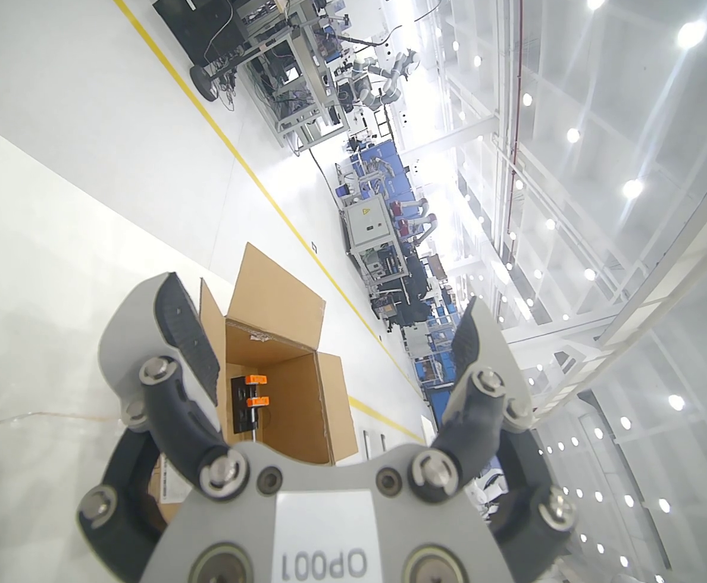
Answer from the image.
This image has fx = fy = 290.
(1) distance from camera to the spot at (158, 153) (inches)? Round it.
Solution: It's about 54 in away.
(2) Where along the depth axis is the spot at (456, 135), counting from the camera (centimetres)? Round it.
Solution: Somewhere near 606 cm.
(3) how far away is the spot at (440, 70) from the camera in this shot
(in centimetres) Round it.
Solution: Approximately 616 cm.
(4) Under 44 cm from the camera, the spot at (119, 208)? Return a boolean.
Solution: false
